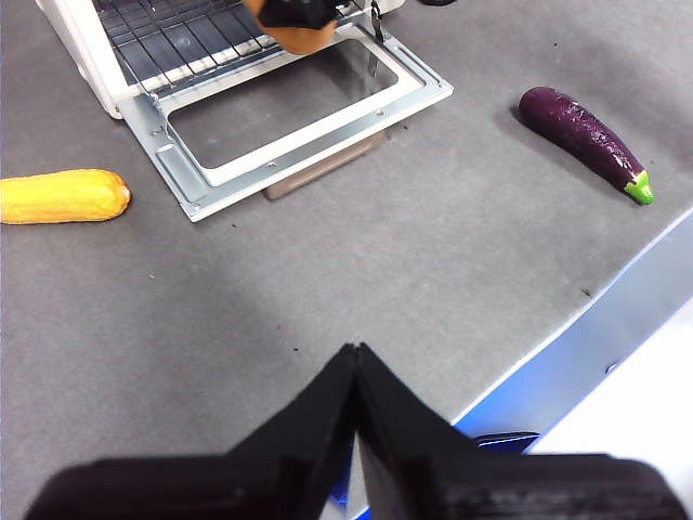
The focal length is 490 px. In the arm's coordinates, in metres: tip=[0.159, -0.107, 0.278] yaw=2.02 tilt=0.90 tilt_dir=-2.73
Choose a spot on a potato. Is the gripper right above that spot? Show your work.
Potato: pixel (305, 40)
Going straight down, the gripper lands at: (340, 496)
Offset right in the picture ≈ -0.036 m
Offset up in the picture ≈ 0.328 m
Picture right, in the arm's axes = (cos(yaw), sin(yaw)) = (cos(2.02), sin(2.02)) = (-0.434, 0.901)
Picture up, in the arm's axes = (-sin(yaw), cos(yaw)) = (-0.901, -0.434)
Move = offset right · picture right + offset up · picture up = -0.036 · (-0.434, 0.901) + 0.328 · (-0.901, -0.434) = (-0.280, -0.175) m
Target = tip + move = (0.159, -0.107) + (-0.280, -0.175) = (-0.121, -0.282) m
Distance to move = √((-0.280)² + (-0.175)²) = 0.330 m
Lined up (within 0.02 m)? 0.330 ≥ 0.02, so no
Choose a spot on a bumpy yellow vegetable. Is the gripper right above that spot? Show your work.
Bumpy yellow vegetable: pixel (64, 195)
Going straight down, the gripper lands at: (340, 496)
Offset right in the picture ≈ -0.238 m
Offset up in the picture ≈ 0.226 m
Picture right, in the arm's axes = (cos(yaw), sin(yaw)) = (cos(2.02), sin(2.02)) = (-0.434, 0.901)
Picture up, in the arm's axes = (-sin(yaw), cos(yaw)) = (-0.901, -0.434)
Move = offset right · picture right + offset up · picture up = -0.238 · (-0.434, 0.901) + 0.226 · (-0.901, -0.434) = (-0.100, -0.313) m
Target = tip + move = (0.159, -0.107) + (-0.100, -0.313) = (0.059, -0.420) m
Distance to move = √((-0.100)² + (-0.313)²) = 0.329 m
Lined up (within 0.02 m)? 0.329 ≥ 0.02, so no
